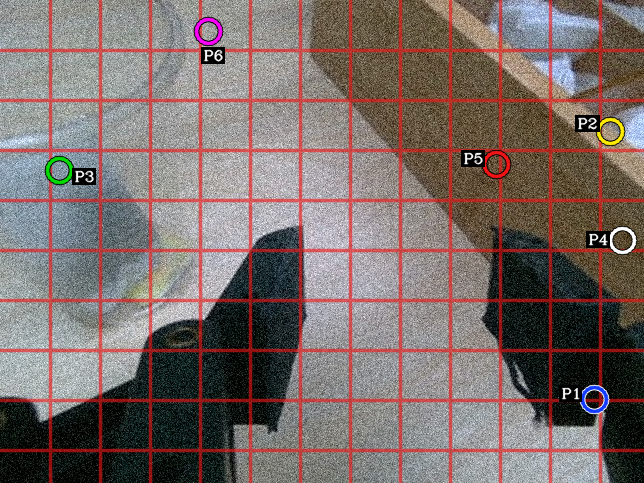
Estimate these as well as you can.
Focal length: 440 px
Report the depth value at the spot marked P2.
Somewhere near 128 mm.
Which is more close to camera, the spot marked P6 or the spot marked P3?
The spot marked P3 is the nearer one.
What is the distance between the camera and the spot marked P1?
The camera is 71 mm from the spot marked P1.
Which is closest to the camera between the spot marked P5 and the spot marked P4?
The spot marked P4 is in front.
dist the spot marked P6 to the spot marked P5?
roughly 197 mm
